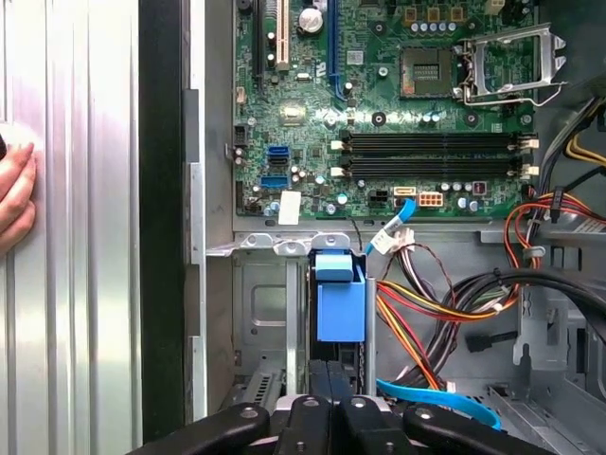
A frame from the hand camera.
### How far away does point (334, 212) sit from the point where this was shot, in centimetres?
It's 31.0 centimetres away.

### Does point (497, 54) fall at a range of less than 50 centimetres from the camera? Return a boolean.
true

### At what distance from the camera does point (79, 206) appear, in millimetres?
Roughly 342 millimetres from the viewpoint.

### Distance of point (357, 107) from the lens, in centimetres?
30.7 centimetres or so.

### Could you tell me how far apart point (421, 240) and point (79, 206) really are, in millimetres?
Around 309 millimetres, point to point.

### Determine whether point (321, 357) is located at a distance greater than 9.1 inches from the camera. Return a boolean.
false

